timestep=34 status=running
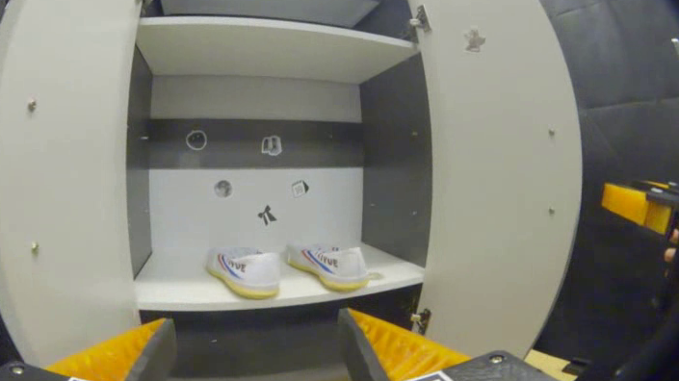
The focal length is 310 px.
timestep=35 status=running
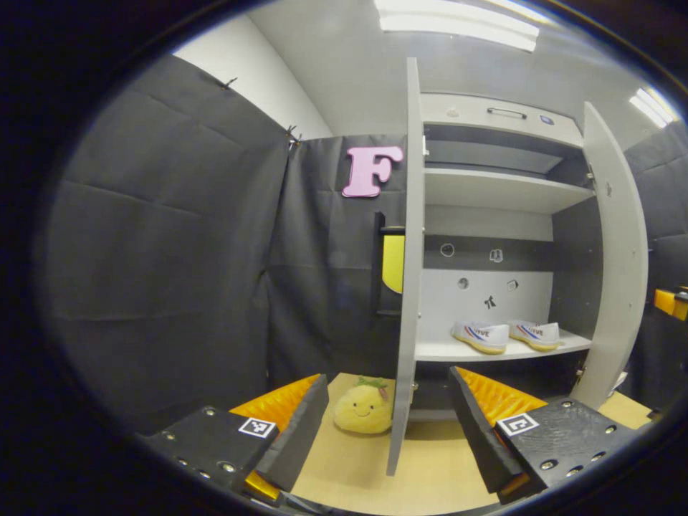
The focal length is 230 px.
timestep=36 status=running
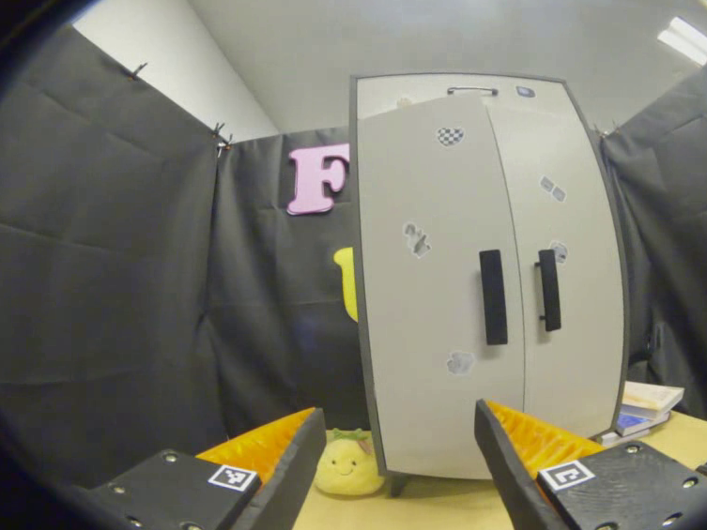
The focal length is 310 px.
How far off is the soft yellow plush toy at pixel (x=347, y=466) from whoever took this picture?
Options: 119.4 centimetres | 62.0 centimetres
62.0 centimetres
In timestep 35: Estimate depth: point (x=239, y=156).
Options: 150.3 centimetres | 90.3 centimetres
90.3 centimetres
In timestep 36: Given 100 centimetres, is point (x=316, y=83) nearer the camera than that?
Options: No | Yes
No
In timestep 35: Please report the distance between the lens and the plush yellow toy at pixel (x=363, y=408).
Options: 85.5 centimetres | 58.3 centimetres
58.3 centimetres
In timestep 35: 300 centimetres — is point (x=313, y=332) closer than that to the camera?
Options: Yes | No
Yes
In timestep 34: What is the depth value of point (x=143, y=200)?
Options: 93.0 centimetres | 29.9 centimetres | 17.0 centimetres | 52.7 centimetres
52.7 centimetres
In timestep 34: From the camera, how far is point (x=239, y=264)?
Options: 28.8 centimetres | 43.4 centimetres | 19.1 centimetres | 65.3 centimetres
43.4 centimetres
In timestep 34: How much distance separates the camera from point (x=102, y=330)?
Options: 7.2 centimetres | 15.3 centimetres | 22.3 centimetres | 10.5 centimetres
22.3 centimetres
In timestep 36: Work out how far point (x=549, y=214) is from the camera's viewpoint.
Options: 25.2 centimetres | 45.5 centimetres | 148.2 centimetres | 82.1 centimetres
45.5 centimetres
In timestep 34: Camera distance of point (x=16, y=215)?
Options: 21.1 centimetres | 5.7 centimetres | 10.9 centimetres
10.9 centimetres
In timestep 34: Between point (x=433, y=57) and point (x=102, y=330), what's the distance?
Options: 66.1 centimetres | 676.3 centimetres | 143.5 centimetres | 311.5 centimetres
66.1 centimetres
